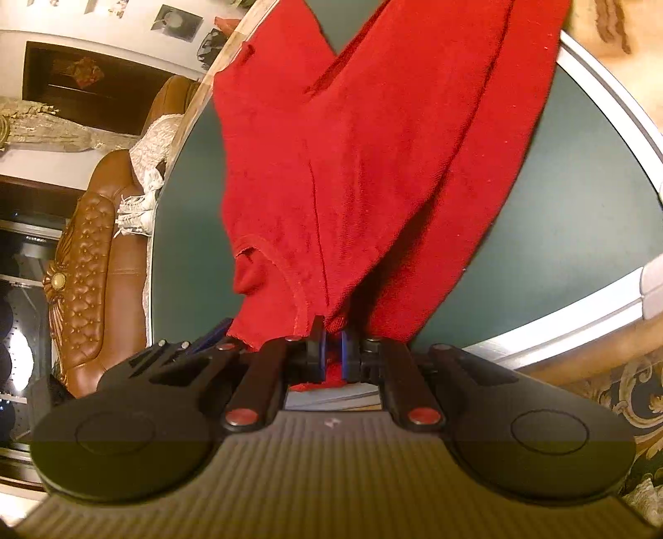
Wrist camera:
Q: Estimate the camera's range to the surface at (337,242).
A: 14.1 cm
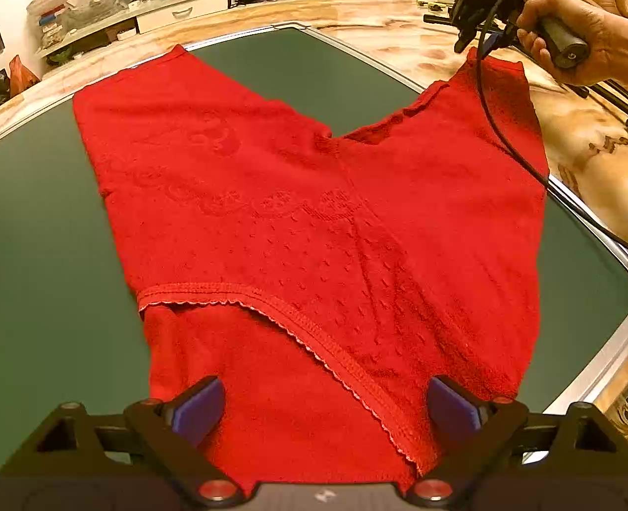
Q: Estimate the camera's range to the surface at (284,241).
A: 20.5 cm
